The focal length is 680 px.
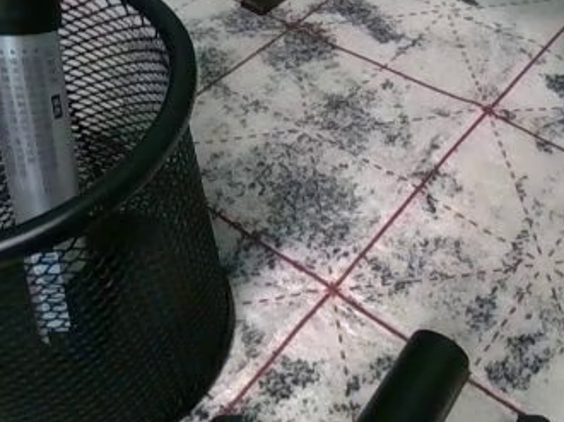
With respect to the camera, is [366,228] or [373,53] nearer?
[366,228]

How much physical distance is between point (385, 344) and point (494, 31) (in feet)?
0.525

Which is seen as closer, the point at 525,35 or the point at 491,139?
the point at 491,139

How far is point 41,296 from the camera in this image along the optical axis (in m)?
0.131

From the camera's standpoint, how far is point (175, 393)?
181mm

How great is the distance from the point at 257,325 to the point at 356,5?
0.548 feet

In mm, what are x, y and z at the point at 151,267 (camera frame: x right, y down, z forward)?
(-27, 12, 146)

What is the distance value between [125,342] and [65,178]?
4.4 cm

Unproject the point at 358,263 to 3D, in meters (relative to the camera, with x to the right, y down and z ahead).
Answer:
(0.025, 0.017, 0.217)

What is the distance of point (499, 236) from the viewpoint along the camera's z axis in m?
0.220

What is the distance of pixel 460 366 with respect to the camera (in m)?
0.181

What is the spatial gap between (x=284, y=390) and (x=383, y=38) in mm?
164

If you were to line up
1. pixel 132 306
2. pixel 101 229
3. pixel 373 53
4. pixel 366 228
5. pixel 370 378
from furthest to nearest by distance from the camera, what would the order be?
1. pixel 373 53
2. pixel 366 228
3. pixel 370 378
4. pixel 132 306
5. pixel 101 229

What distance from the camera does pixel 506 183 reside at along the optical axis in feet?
0.767

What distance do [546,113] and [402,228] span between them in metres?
0.081

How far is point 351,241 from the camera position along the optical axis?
0.732 ft

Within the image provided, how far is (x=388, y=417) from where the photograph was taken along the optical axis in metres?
0.169

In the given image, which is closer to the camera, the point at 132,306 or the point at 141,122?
the point at 132,306

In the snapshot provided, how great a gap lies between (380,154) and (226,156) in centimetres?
5.7

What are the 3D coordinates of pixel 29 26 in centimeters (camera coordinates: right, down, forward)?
(-5.3, -3.9, 15.0)

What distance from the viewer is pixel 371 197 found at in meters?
0.234

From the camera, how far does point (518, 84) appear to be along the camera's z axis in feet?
0.870

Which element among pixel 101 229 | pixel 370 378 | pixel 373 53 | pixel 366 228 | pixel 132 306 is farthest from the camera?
pixel 373 53
